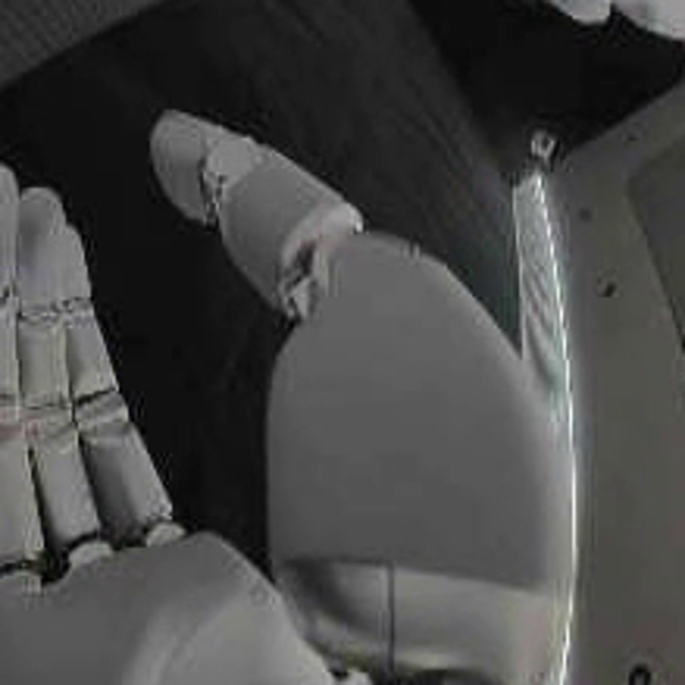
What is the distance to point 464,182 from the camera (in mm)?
2034

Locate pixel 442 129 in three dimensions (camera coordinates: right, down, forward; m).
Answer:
(0.516, -0.782, 1.962)

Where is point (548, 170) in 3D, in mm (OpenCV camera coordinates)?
(1478, -878, 2785)

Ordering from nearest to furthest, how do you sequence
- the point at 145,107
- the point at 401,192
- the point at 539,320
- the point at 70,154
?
the point at 70,154, the point at 145,107, the point at 401,192, the point at 539,320

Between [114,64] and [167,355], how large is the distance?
47.2cm

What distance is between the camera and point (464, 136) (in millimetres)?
2237

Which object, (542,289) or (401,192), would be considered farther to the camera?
(542,289)

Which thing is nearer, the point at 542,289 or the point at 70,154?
the point at 70,154

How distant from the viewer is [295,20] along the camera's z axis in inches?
46.39

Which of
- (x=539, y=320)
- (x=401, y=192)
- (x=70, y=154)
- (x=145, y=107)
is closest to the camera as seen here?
(x=70, y=154)

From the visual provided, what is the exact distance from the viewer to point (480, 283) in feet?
6.197

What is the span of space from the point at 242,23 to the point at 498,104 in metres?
2.125

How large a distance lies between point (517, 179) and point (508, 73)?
67.2cm

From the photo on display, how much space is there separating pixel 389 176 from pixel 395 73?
1.734 ft

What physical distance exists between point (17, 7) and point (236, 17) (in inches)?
37.96

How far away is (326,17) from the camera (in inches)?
52.73

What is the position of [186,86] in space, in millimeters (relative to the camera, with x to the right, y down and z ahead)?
(-309, -441, 789)

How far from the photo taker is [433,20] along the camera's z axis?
221.3 centimetres

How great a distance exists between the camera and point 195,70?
2.679 ft

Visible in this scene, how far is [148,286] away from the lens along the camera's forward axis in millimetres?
637

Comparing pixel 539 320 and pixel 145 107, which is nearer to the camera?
pixel 145 107

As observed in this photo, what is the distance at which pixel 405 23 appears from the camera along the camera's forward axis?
195.4 cm

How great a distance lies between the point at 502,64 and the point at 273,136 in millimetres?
2080
